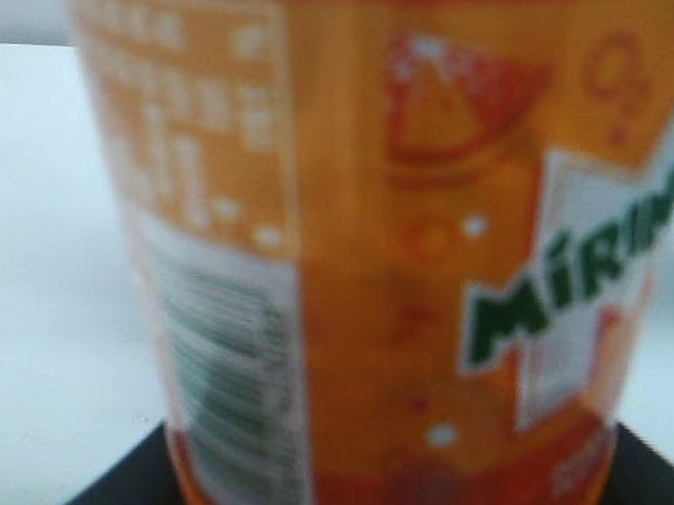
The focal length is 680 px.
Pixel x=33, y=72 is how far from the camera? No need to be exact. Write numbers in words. Fifty centimetres
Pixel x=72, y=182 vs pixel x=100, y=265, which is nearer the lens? Pixel x=100, y=265
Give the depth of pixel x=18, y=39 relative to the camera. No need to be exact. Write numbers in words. Fifty-seven centimetres
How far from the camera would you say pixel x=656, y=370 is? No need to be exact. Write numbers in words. Twenty-four centimetres
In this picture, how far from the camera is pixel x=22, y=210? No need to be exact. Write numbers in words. Thirty-five centimetres
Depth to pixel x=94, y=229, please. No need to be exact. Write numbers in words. Thirty-three centimetres
